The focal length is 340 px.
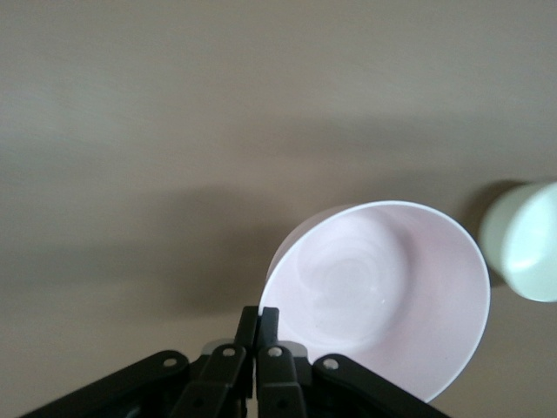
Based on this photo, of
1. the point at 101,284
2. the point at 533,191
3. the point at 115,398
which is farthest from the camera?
the point at 533,191

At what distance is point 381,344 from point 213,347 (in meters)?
0.119

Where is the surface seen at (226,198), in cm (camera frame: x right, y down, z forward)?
(-4.7, -1.3, 28.9)

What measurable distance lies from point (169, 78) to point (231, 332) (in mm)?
228

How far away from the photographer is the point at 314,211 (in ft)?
0.999

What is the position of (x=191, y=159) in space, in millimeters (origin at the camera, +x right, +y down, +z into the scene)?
(-73, -44, 277)

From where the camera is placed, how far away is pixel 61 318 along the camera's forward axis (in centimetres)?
28.9

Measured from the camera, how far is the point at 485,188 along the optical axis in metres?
0.328

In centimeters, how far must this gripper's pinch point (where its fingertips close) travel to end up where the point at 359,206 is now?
8.2

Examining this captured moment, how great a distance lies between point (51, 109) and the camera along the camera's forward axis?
0.252 meters

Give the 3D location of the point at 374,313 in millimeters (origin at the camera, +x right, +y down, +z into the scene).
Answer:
(58, 63, 208)

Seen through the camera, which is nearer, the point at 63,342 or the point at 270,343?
the point at 270,343

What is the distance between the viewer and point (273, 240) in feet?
0.999

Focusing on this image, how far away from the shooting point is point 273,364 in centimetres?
11.1

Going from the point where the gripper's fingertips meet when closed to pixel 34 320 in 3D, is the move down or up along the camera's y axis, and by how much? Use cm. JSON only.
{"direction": "down", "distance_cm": 3.0}

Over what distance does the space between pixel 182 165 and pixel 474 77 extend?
0.270 m

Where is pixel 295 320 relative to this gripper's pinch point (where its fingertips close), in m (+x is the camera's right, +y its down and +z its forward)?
(0.019, 0.001, 0.034)

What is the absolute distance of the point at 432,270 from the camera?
0.191m

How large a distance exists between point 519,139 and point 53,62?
0.406 metres

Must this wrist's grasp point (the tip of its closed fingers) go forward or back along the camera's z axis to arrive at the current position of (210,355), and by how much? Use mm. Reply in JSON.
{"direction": "back", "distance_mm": 43}

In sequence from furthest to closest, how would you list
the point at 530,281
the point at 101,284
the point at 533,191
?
the point at 530,281
the point at 533,191
the point at 101,284

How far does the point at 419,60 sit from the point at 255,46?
14.2cm

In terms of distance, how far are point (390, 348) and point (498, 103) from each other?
0.254 m

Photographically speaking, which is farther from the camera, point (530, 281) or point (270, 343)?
point (530, 281)

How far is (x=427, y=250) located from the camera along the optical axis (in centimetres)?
18.8

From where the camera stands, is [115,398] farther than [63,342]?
No

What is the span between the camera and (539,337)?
0.381 metres
